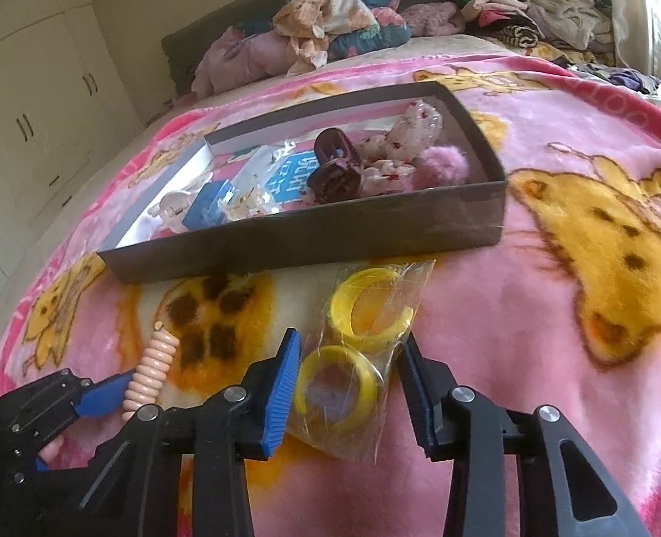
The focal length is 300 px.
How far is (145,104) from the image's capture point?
2.10 meters

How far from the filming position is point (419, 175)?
5.72 inches

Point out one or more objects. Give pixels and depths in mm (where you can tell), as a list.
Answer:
- pink blanket (570, 382): 82 mm
- dark brown hair clip (334, 163): 160 mm
- pale clip (174, 205): 228 mm
- pink pompom (441, 166): 142 mm
- clear bag (356, 367)
- spotted scrunchie (410, 139): 169 mm

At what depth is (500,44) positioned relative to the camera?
0.92 metres

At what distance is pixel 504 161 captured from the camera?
0.613 feet

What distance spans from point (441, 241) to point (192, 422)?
133 millimetres

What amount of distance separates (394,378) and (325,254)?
75 millimetres

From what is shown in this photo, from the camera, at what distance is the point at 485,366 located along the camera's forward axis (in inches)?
4.06

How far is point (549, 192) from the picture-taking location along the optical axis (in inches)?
5.98

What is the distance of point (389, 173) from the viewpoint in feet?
0.49

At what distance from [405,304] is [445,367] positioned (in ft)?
0.11

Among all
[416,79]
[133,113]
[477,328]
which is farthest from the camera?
[133,113]

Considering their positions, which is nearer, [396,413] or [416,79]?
[396,413]

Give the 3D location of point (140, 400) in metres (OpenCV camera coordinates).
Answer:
(-0.103, 0.071, 0.124)

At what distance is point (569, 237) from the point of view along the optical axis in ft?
0.40

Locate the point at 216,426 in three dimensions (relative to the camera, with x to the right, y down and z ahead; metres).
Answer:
(-0.029, 0.039, 0.063)

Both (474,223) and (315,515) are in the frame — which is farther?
(474,223)

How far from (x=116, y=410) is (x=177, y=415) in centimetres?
12.1
